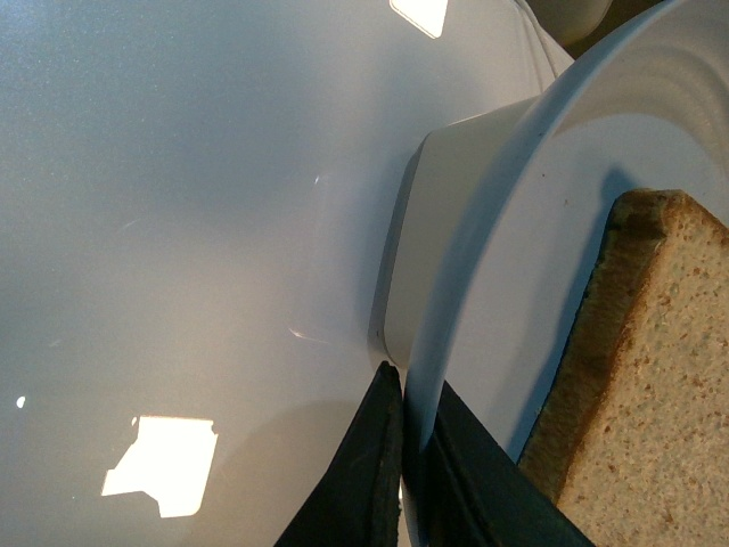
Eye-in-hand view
Quick one: the plate @ (534,263) or the spot at pixel (140,359), which is farther out from the camera? Answer in a sentence. -> It's the spot at pixel (140,359).
What's the spatial distance between the spot at pixel (140,359) and the spot at pixel (442,376)? A rough figure will do. Tell me briefly. -> Roughly 29cm.
Tell me the distance from the viewpoint to the spot at pixel (108,235). A rough figure will do. Answer in a sentence. -> Its depth is about 30cm.
Please tell me the depth of the spot at pixel (67,64) as seen from the camera. A rough figure will do. Tell me briefly. -> 29cm from the camera.
Okay, the spot at pixel (637,262) versus the spot at pixel (442,376): which one's closer to the camera? Answer in a sentence. -> It's the spot at pixel (442,376).
Estimate the distance from the camera to the spot at pixel (23,515). A rough figure will do. Tell me briefly. -> About 28cm.
What's the camera depth reading for the spot at pixel (381,290)? A rough figure will do. Answer in a sentence. -> It's roughly 43cm from the lens.
